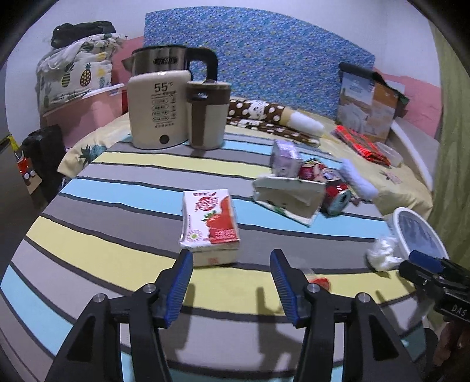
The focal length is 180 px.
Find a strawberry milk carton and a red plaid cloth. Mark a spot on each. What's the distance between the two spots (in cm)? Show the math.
Strawberry milk carton: pixel (209, 234), depth ≈ 15.4 cm
Red plaid cloth: pixel (356, 141), depth ≈ 77.6 cm
Difference in the image plane ≈ 79.0 cm
Depth difference = 77.6 - 15.4 = 62.2 cm
Total distance = √(difference in the image plane² + depth difference²) = √(79.0² + 62.2²) = 100.5 cm
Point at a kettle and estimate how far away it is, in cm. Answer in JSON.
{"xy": [178, 58], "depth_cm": 25.2}
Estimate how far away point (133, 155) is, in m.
0.307
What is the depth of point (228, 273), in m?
0.160
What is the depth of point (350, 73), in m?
0.870
